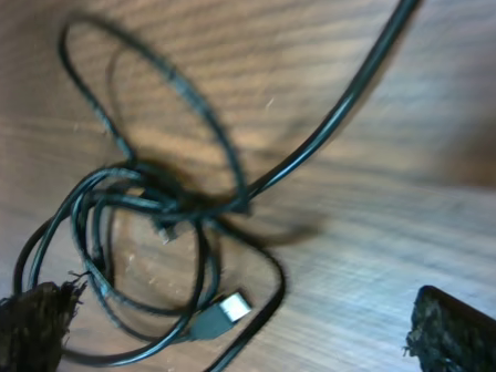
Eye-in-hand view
Estimate depth: the small connector at (214, 322). Give it in centimeters.
Roughly 19.7 centimetres from the viewpoint.
To grasp the small connector at (214, 322), what opening width is needed in centimeters?
It's about 1.6 centimetres across.
